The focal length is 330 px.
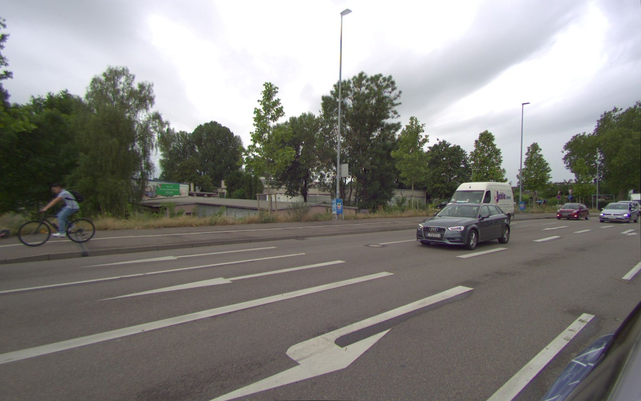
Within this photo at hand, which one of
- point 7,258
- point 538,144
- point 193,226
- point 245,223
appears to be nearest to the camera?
point 7,258

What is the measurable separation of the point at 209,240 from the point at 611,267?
34.8 feet

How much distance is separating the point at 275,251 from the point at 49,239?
630cm

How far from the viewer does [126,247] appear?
9.15 metres

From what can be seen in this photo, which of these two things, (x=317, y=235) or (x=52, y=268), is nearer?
(x=52, y=268)

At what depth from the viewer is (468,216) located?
411 inches

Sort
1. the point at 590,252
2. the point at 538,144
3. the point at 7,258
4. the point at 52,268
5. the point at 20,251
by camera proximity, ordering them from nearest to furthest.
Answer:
the point at 52,268 → the point at 7,258 → the point at 20,251 → the point at 590,252 → the point at 538,144

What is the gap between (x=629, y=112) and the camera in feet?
186

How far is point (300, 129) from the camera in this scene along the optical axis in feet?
150

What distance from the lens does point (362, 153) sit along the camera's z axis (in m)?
40.6

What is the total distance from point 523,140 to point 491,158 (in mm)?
6771

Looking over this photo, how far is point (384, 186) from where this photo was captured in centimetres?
4081

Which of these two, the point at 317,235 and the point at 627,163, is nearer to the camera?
the point at 317,235

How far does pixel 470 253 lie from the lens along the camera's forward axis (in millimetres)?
9190

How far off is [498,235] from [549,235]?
4575 millimetres

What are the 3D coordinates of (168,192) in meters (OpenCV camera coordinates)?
(-27.02, -0.65, 60.41)

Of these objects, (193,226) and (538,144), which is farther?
(538,144)

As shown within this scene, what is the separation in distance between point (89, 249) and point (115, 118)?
30.2 meters

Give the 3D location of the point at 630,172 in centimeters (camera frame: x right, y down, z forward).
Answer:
(5252, -386, 5530)

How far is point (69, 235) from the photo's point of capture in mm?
9413

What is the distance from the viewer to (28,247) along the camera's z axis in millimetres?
8861

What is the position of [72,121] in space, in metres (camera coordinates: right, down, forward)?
(-25.35, -7.56, 34.51)

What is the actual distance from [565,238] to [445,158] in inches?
2742
